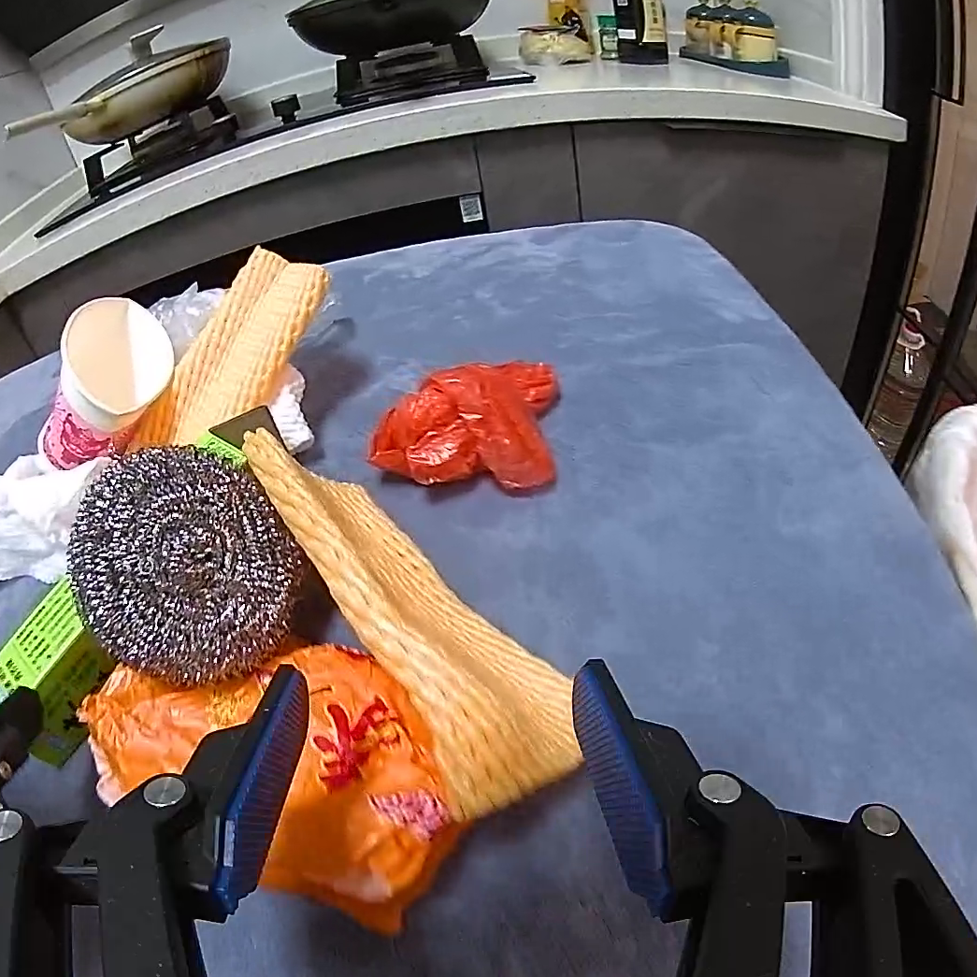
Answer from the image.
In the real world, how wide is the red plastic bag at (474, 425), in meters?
Best guess: 0.064 m.

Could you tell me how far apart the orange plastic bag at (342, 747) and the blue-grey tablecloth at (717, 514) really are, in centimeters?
Straight line: 16.0 cm.

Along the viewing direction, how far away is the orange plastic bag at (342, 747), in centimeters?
That's 14.8 cm.

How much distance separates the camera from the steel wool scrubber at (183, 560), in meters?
It's 0.165 m away.

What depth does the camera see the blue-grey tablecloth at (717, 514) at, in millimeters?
207 mm or so.

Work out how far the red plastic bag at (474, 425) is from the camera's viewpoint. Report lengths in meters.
The red plastic bag at (474, 425) sits about 0.216 m away.

